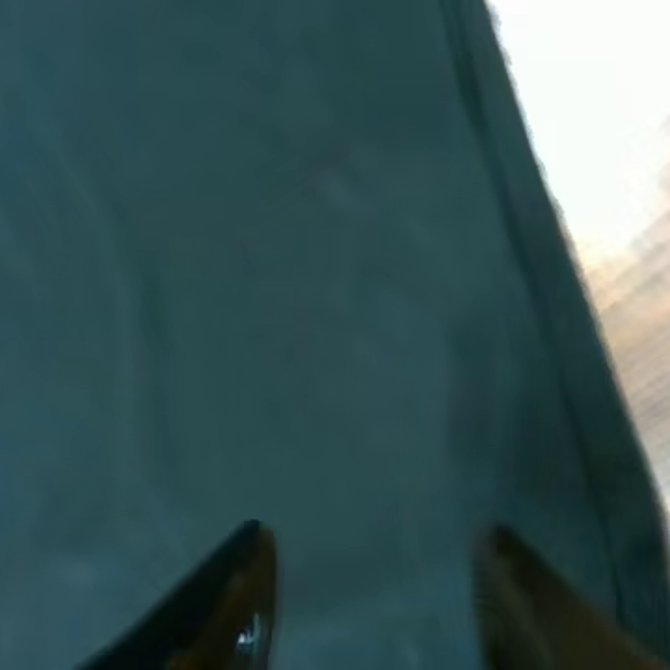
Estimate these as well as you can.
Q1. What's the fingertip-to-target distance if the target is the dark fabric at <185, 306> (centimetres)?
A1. Approximately 10.0 cm.

